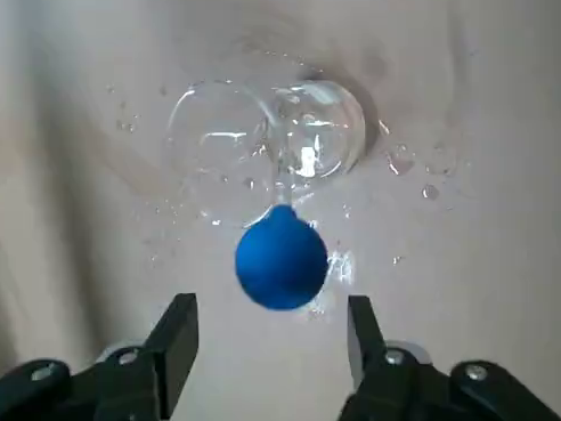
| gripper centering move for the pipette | Right 0 cm, up 2 cm |
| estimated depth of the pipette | 15 cm |
